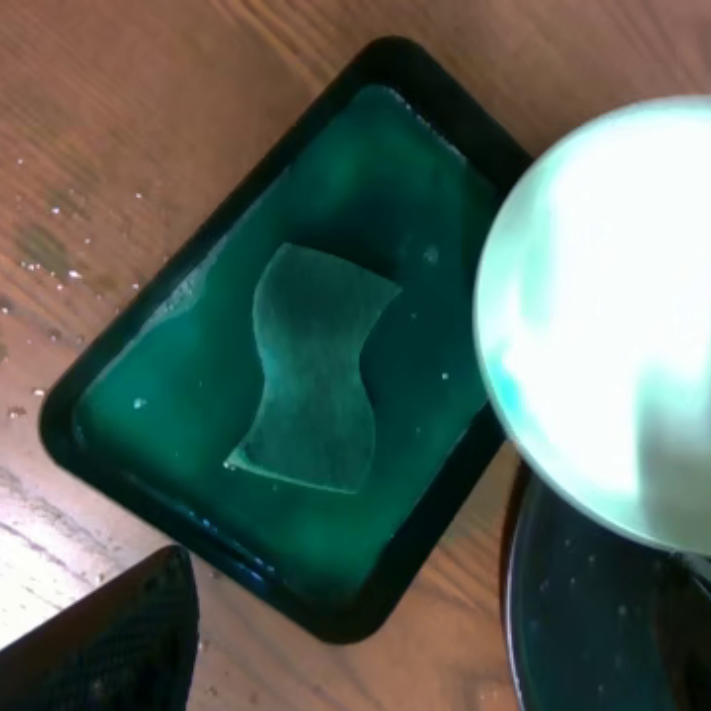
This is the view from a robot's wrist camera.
> Please estimate the fingertips' distance from the rectangular tray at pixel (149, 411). No need to be exact. Spell it out.
Two hundred fifty-seven millimetres.
> How much reach is still needed along the approach axis to get level with the sponge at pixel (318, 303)? No need to be exact. Spell it out.
Two hundred thirty-six millimetres.
> hand lined up w/ the sponge to within 30 millimetres? Reply YES or NO.
NO.
